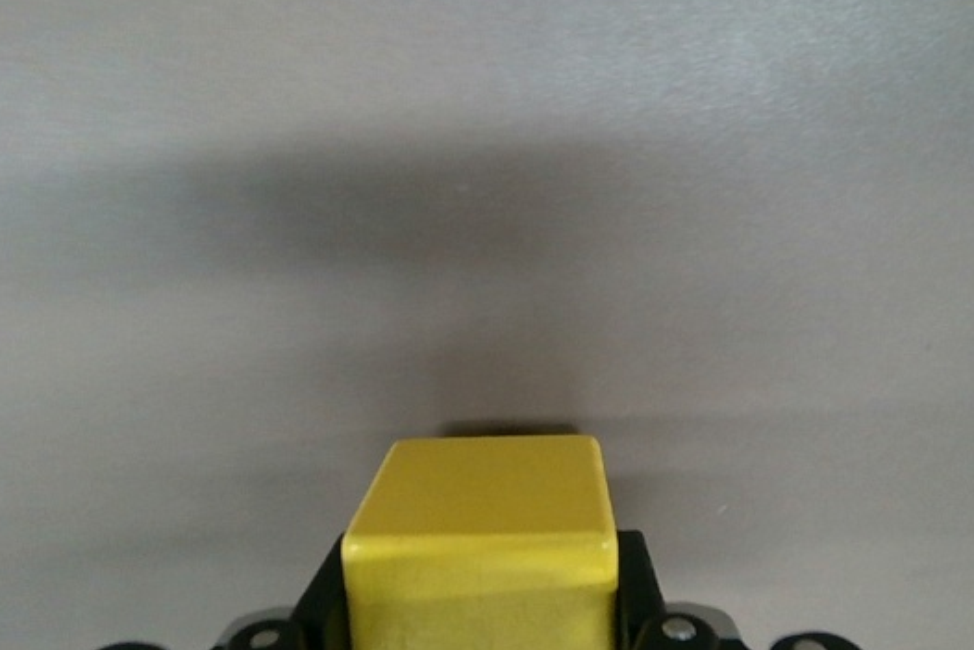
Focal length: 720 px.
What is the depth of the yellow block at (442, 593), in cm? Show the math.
Actual span ≈ 4.7 cm
Opposite edges: (349, 596), (614, 589)
Span in pixels = √((614 - 349)² + (596 - 589)²) = 265 px
Distance from the camera = focal length × actual span / span in pixels = 720 × 4.7 / 265 = 12.8 cm
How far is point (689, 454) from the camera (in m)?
0.182
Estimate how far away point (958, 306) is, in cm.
17.2
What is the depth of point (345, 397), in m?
0.181
